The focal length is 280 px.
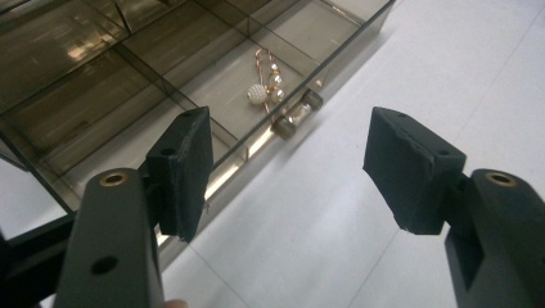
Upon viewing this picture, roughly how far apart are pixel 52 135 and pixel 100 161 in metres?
0.030

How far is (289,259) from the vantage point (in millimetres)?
133

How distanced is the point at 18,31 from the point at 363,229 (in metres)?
0.170

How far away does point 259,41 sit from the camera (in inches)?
7.76

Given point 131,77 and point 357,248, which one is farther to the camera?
point 131,77

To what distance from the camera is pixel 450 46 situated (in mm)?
209

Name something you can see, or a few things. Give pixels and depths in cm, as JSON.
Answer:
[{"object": "smoky drawer", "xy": [97, 82], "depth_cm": 17.0}, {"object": "gold earring", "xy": [265, 82], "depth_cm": 18.2}]

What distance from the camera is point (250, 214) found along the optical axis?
0.141 m

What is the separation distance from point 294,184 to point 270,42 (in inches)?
4.21

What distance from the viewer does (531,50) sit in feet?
0.698

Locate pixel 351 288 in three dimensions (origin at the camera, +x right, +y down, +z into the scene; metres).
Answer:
(0.037, 0.062, 0.129)

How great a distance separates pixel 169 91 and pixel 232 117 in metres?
0.043

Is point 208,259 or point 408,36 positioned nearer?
point 208,259

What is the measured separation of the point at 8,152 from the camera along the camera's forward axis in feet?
0.419

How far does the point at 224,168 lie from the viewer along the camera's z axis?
15.2 centimetres

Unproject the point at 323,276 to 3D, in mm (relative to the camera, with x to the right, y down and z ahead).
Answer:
(24, 58, 131)

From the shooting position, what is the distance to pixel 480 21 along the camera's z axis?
0.225m
